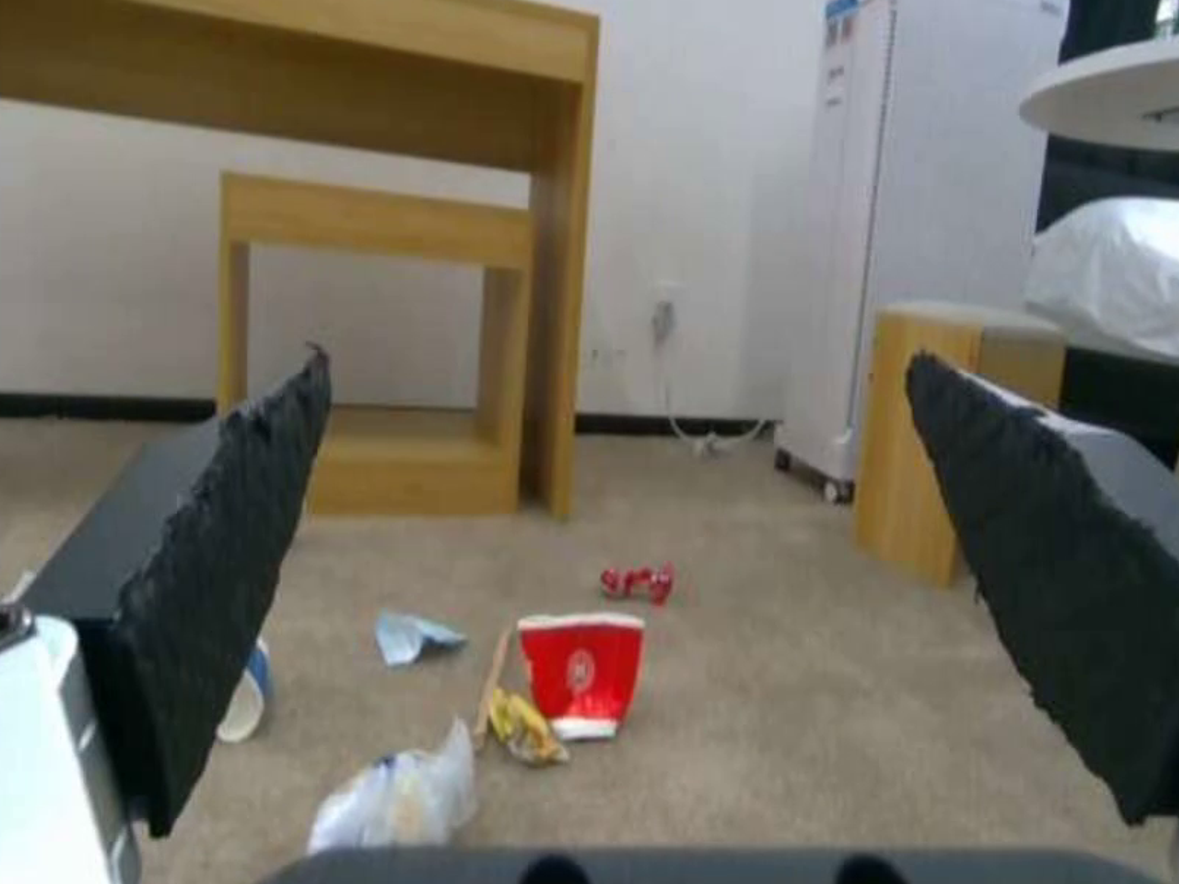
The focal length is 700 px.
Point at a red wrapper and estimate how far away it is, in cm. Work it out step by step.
Location: (585, 657)
Edges: (530, 676), (638, 676)
Apparent size = 638 - 530 = 108 px
Actual size: about 13.8 cm
Depth = focal length * actual size / apparent size = 700 * 13.8 / 108 = 89.4 cm
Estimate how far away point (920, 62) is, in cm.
170.2
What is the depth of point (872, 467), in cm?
152.7
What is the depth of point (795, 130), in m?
2.299
